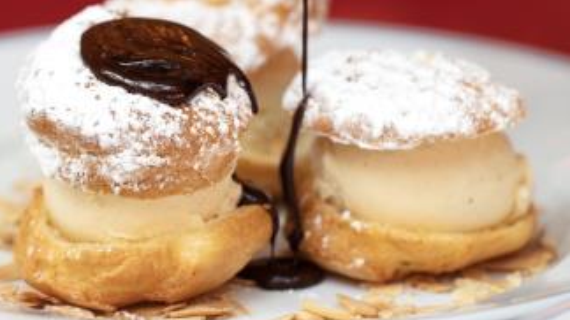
For this image, determine the depth of the pastry top at [401, 99]. I need it in metres. Return JSON. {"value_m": 0.619}
Estimate how far from the lens the cream puff at [134, 162] is. I need it in metres. Return JSON. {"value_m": 0.589}
Please verify whether the lens is less than 0.84 m from the pastry base at [136, 259]. Return JSON. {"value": true}
How far back from the lens is the spot at pixel [150, 208]? I need it in metres. Return JSON. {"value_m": 0.605}
